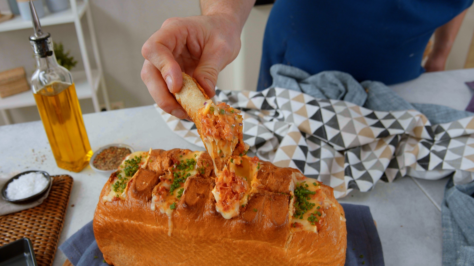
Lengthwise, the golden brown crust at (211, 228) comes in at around 0.289m.
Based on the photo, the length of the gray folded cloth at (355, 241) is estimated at 0.408m.
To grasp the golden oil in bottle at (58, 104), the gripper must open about 0.058m.
